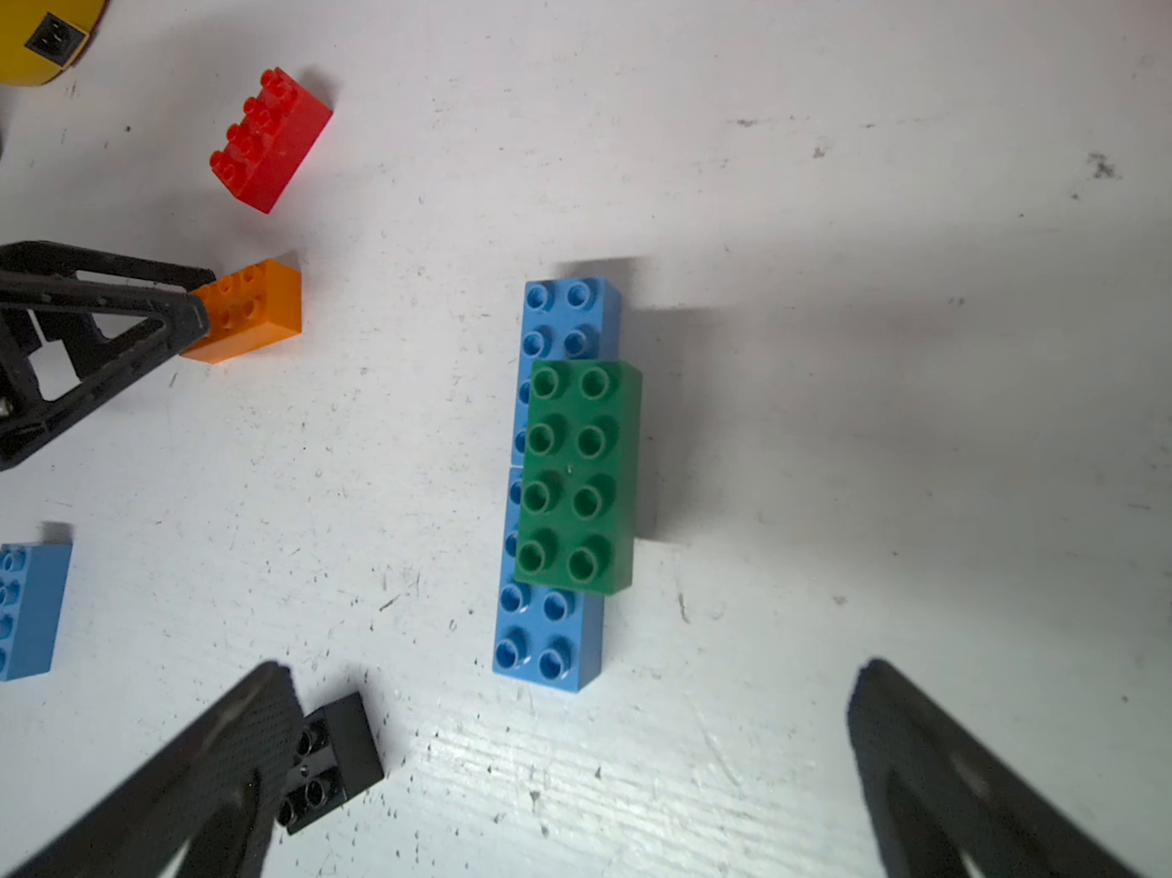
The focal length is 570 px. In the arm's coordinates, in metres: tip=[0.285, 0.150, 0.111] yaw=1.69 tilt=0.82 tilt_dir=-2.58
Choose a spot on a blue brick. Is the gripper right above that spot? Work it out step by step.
Blue brick: pixel (16, 632)
Where the gripper would land: (705, 614)
Offset right in the picture: about -0.359 m
Offset up in the picture: about -0.027 m
Picture right, in the arm's axes = (cos(yaw), sin(yaw)) = (cos(1.69), sin(1.69)) = (-0.119, 0.993)
Picture up, in the arm's axes = (-sin(yaw), cos(yaw)) = (-0.993, -0.119)
Move = offset right * picture right + offset up * picture up = -0.359 * (-0.119, 0.993) + (-0.027) * (-0.993, -0.119) = (0.070, -0.353) m
Target = tip + move = (0.285, 0.150) + (0.070, -0.353) = (0.355, -0.203) m
Distance to move = sqrt(0.070^2 + (-0.353)^2) = 0.360 m
Lined up (within 0.02 m)? 0.360 >= 0.02, so no
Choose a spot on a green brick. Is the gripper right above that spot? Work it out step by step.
Green brick: pixel (580, 467)
Where the gripper would land: (705, 614)
Offset right in the picture: about -0.026 m
Offset up in the picture: about 0.041 m
Picture right, in the arm's axes = (cos(yaw), sin(yaw)) = (cos(1.69), sin(1.69)) = (-0.119, 0.993)
Picture up, in the arm's axes = (-sin(yaw), cos(yaw)) = (-0.993, -0.119)
Move = offset right * picture right + offset up * picture up = -0.026 * (-0.119, 0.993) + 0.041 * (-0.993, -0.119) = (-0.038, -0.031) m
Target = tip + move = (0.285, 0.150) + (-0.038, -0.031) = (0.247, 0.119) m
Distance to move = sqrt((-0.038)^2 + (-0.031)^2) = 0.049 m
Lined up (within 0.02 m)? 0.049 >= 0.02, so no
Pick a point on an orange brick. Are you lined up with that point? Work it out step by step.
Orange brick: pixel (256, 300)
Where the gripper would land: (705, 614)
Offset right in the picture: about -0.197 m
Offset up in the picture: about 0.121 m
Picture right, in the arm's axes = (cos(yaw), sin(yaw)) = (cos(1.69), sin(1.69)) = (-0.119, 0.993)
Picture up, in the arm's axes = (-sin(yaw), cos(yaw)) = (-0.993, -0.119)
Move = offset right * picture right + offset up * picture up = -0.197 * (-0.119, 0.993) + 0.121 * (-0.993, -0.119) = (-0.097, -0.210) m
Target = tip + move = (0.285, 0.150) + (-0.097, -0.210) = (0.188, -0.060) m
Distance to move = sqrt((-0.097)^2 + (-0.210)^2) = 0.231 m
Lined up (within 0.02 m)? 0.231 >= 0.02, so no
